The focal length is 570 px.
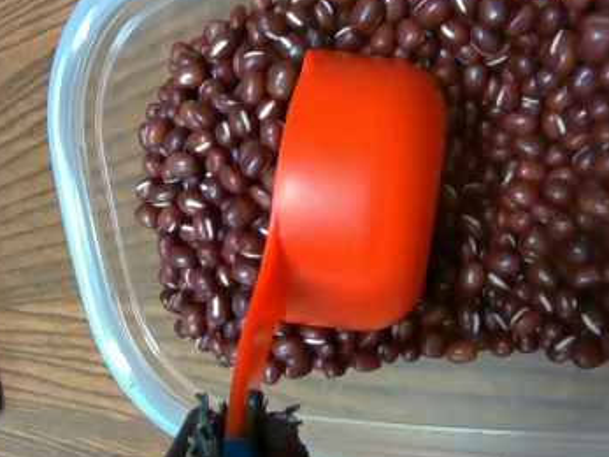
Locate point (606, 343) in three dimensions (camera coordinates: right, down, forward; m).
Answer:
(0.058, 0.022, 0.115)

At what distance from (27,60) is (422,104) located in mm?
205

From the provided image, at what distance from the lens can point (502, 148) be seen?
127mm

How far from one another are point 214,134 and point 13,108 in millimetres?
171

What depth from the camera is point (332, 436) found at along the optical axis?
0.202 meters

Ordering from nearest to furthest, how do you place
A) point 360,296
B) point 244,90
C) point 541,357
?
point 360,296 < point 244,90 < point 541,357

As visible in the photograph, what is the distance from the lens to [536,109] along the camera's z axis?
0.124 metres

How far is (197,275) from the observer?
13.5cm

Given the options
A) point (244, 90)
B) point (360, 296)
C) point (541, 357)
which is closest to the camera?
point (360, 296)

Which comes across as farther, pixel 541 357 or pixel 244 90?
pixel 541 357

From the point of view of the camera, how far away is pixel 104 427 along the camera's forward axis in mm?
261

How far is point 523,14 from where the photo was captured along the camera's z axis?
0.120 meters

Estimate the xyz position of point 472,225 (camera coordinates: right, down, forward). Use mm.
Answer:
(36, -1, 128)

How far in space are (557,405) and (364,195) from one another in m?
0.101

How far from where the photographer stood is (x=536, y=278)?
12.3 cm

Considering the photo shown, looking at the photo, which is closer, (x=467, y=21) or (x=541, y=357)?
(x=467, y=21)

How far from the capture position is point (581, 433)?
163 millimetres

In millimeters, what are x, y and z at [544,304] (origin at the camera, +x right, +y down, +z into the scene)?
(50, 16, 123)

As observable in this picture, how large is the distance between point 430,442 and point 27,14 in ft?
0.774

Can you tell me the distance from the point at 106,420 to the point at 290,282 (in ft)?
0.635

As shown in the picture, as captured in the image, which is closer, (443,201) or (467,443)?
(443,201)

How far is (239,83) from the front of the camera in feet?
0.434

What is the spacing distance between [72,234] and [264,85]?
6.0 centimetres
